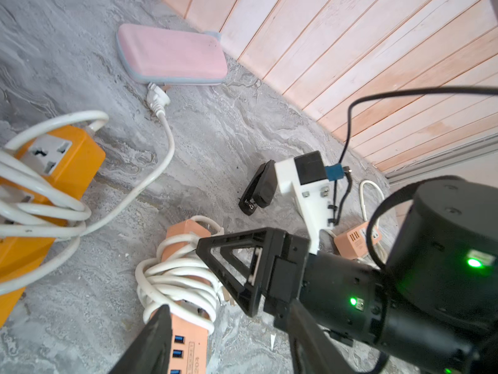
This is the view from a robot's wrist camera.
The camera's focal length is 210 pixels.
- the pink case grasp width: 76 millimeters
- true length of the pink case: 166 millimeters
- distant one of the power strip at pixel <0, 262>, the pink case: the pink case
